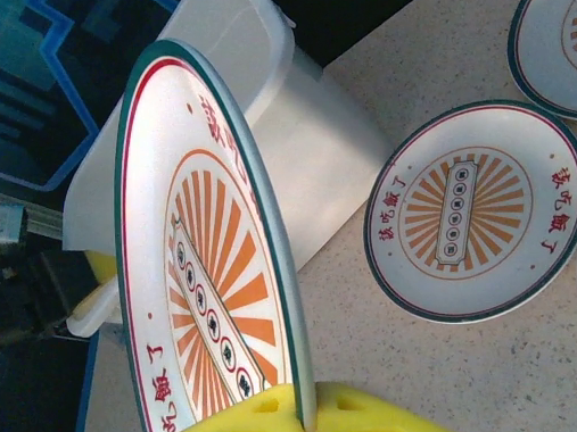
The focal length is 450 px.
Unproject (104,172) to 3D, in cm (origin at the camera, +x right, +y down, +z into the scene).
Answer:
(-20.0, -4.7, 49.4)

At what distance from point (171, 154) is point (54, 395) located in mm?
789

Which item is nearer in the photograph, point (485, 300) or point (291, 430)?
point (291, 430)

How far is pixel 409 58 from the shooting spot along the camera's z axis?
1.510ft

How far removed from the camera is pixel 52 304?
1.302 feet

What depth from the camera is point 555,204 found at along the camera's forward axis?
301mm

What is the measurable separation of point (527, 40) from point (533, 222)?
0.492ft

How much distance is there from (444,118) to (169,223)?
274mm

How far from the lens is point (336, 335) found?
0.41m

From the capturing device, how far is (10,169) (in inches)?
29.66

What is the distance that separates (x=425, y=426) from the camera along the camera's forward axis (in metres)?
0.07

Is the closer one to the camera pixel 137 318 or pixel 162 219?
pixel 162 219

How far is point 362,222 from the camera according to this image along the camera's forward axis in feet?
1.42

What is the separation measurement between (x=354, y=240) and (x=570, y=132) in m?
0.20

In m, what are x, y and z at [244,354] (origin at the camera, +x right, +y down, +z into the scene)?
(-0.013, 0.041, 0.130)

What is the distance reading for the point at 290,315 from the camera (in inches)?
2.94

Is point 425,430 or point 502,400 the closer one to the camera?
point 425,430

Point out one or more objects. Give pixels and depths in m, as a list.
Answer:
- sunburst plate (213, 272): 0.146 m
